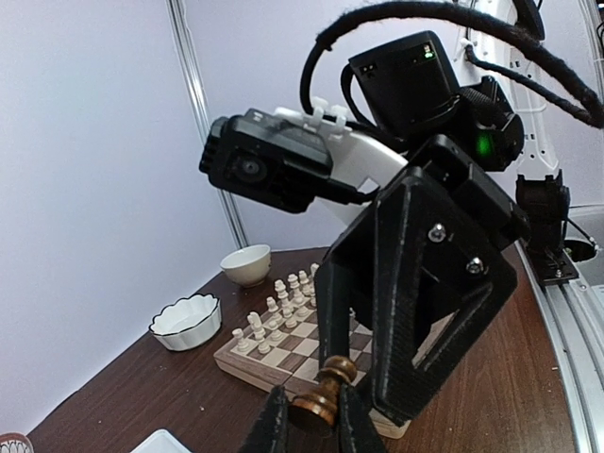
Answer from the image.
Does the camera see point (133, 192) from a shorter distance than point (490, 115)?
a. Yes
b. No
b.
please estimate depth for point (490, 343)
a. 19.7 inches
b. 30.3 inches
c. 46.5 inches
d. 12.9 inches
d.
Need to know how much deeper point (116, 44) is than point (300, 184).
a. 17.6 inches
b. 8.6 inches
a.
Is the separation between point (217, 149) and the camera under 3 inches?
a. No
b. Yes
a.
